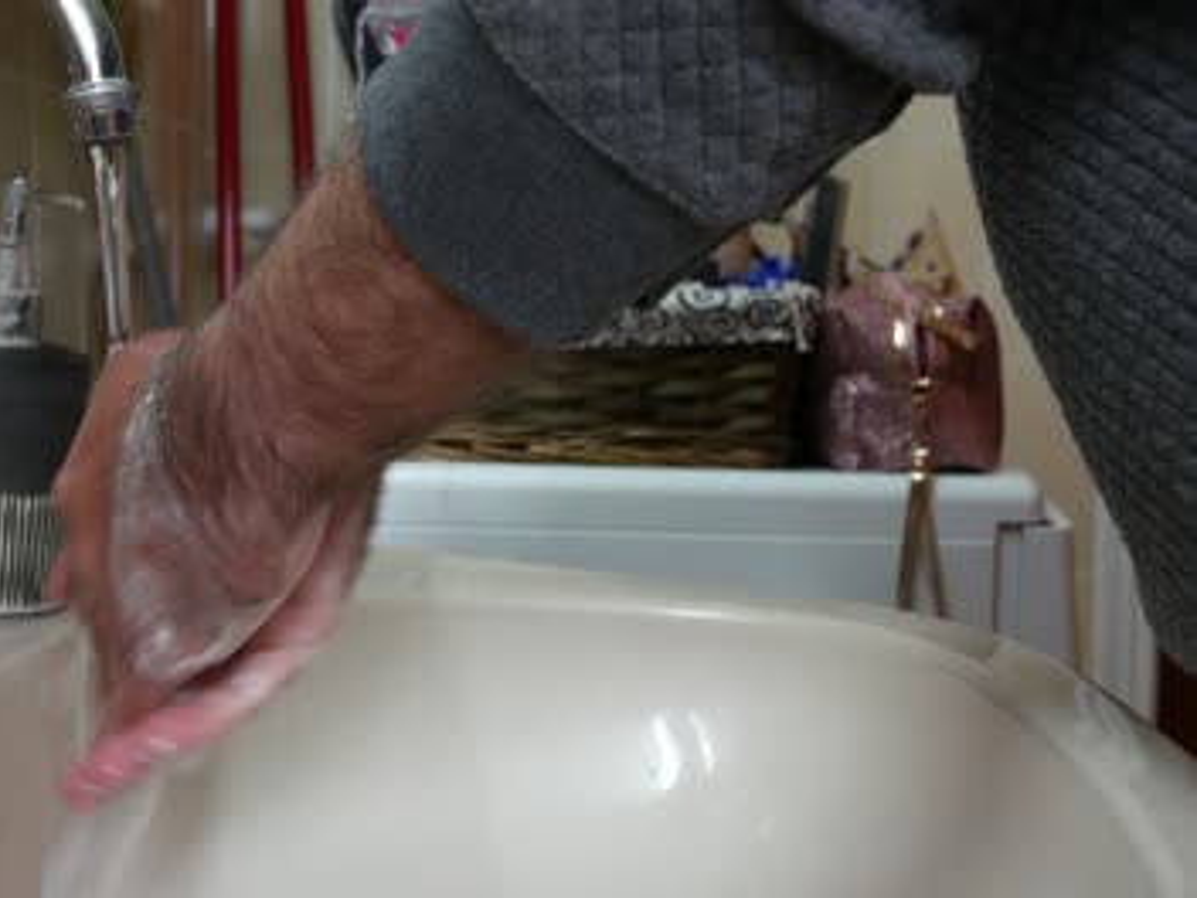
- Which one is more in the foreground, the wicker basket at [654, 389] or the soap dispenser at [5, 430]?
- The soap dispenser
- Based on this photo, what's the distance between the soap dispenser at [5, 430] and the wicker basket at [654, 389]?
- Around 18.0 inches
